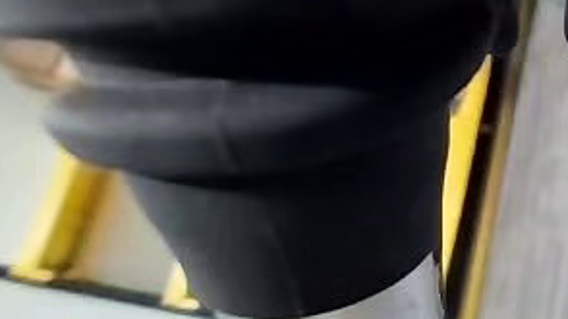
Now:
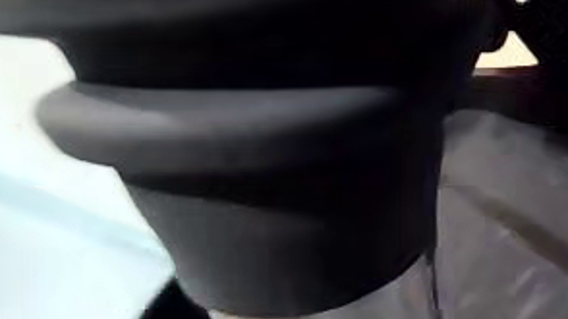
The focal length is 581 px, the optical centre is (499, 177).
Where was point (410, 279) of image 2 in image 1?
on the gripper
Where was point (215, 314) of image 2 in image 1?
on the gripper
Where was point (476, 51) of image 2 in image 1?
on the gripper
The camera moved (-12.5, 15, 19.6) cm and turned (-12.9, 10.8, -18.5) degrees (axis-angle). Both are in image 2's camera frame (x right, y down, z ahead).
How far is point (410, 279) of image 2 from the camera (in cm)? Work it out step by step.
Same point in image 1: it moves with the camera, so can't triangulate
Estimated depth ≈ 6.3 cm
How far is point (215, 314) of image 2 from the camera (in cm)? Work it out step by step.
Same point in image 1: it moves with the camera, so can't triangulate
Estimated depth ≈ 6.0 cm
